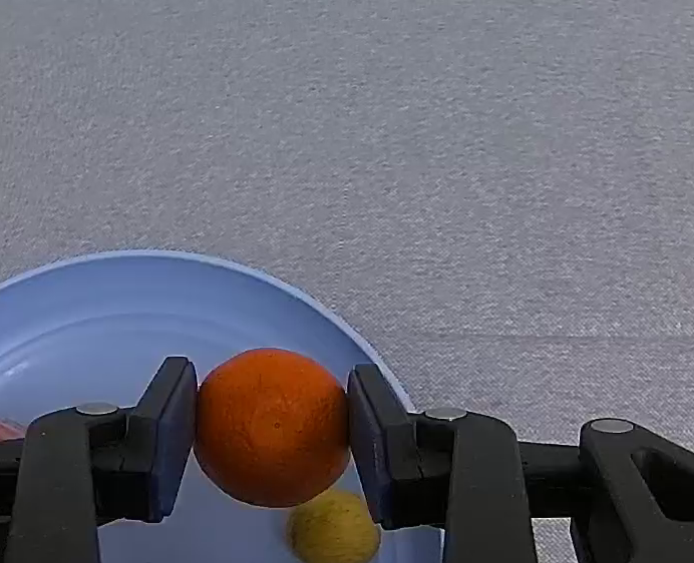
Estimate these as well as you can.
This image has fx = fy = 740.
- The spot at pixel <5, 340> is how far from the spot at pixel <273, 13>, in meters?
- 0.201 m
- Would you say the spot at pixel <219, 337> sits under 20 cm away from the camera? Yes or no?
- no
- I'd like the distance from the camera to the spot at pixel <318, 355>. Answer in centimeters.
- 23.8 cm
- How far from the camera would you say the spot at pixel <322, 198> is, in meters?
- 0.291 m
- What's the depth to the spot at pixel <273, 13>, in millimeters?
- 348 mm
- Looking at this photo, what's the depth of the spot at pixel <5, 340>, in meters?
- 0.250 m
